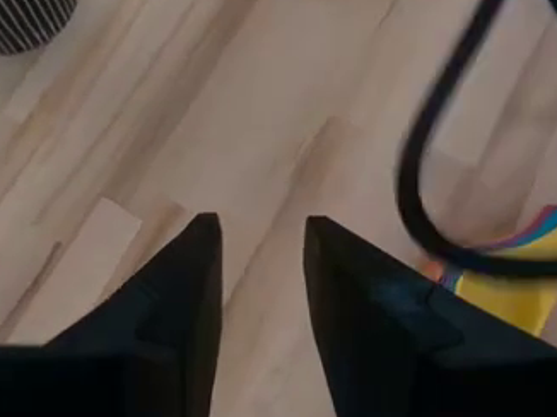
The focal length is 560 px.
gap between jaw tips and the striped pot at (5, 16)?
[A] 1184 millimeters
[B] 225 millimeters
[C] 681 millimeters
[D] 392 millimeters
D
